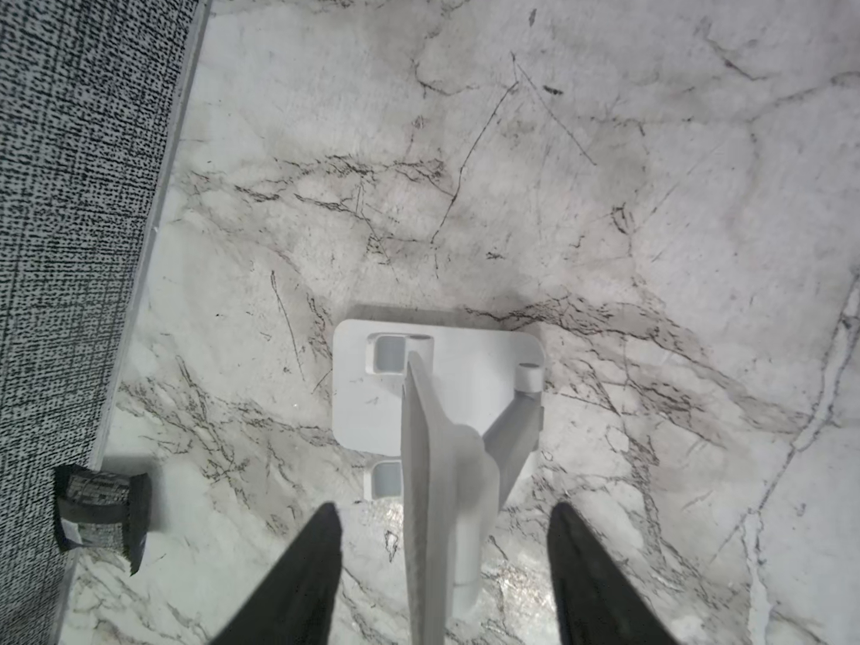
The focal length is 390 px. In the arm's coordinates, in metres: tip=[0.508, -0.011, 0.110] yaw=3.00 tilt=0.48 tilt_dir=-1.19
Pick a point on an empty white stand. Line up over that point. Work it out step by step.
Empty white stand: pixel (379, 395)
Going straight down, the gripper lands at: (489, 400)
Offset right in the picture ≈ -0.059 m
Offset up in the picture ≈ -0.001 m
Picture right, in the arm's axes = (cos(yaw), sin(yaw)) = (cos(3.00), sin(3.00)) = (-0.990, 0.141)
Picture up, in the arm's axes = (-sin(yaw), cos(yaw)) = (-0.141, -0.990)
Move = offset right × picture right + offset up × picture up = -0.059 × (-0.990, 0.141) + (-0.001) × (-0.141, -0.990) = (0.059, -0.007) m
New position = tip + move = (0.508, -0.011) + (0.059, -0.007) = (0.567, -0.018) m
Length of the move = √(0.059² + (-0.007)²) = 0.059 m
Lined up before the move (within 0.02 m)? 0.059 ≥ 0.02, so no
